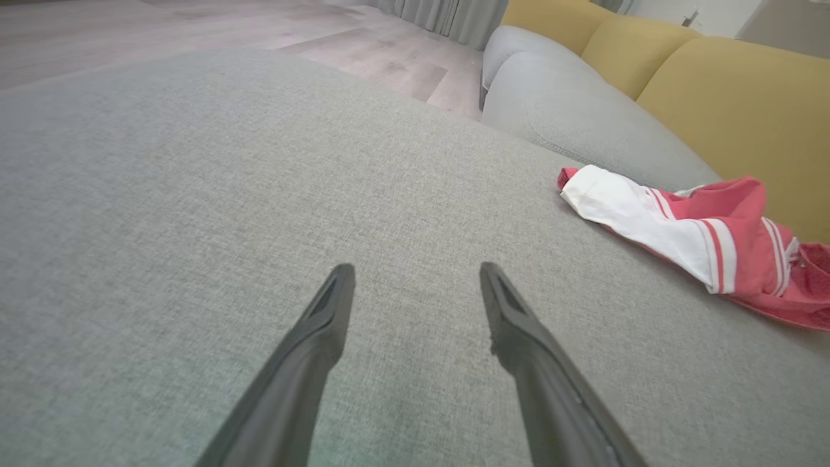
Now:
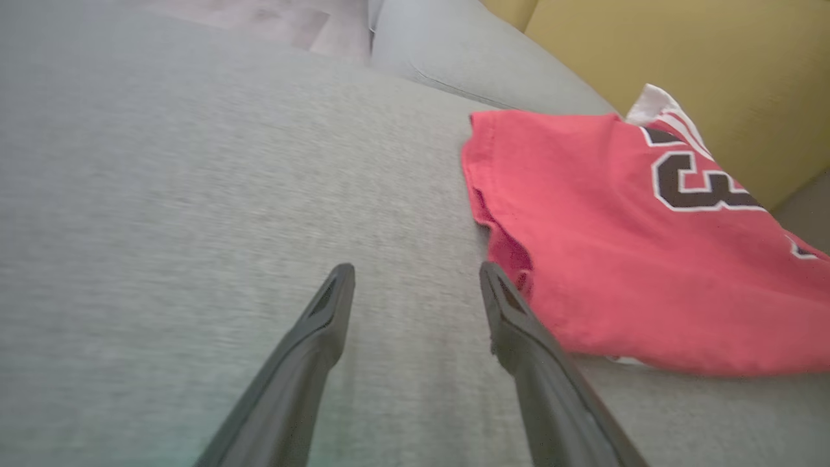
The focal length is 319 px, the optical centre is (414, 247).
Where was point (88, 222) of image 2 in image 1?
[378, 223]
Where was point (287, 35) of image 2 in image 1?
[410, 86]
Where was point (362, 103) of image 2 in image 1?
[515, 165]
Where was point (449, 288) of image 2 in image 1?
[590, 311]
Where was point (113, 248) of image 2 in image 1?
[394, 241]
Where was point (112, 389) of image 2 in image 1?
[408, 318]
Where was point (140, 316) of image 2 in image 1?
[415, 283]
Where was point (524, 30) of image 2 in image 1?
[636, 98]
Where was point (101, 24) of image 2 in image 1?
[340, 88]
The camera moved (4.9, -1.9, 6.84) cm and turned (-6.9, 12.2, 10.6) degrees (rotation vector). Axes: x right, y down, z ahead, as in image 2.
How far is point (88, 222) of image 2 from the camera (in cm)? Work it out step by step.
In image 1: (378, 223)
Lens distortion: too large to triangulate
Depth ≈ 10.4 cm
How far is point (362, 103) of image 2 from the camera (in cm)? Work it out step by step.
In image 1: (515, 165)
Lens distortion: small
With the camera's turn undone = (515, 165) rotated by (6.9, -12.2, -10.6) degrees = (427, 115)
Disparity in x = 427 − 362 = 65 px
Pixels from centre = 427 − 414 = 13 px
Depth = (focal length × move right − pixels from centre × move ahead) / disparity = (319 × 4.9 − 13 × 6.84) / 65 = (1563.1 − 88.92) / 65 = 1474.18 / 65 = 22.7 cm
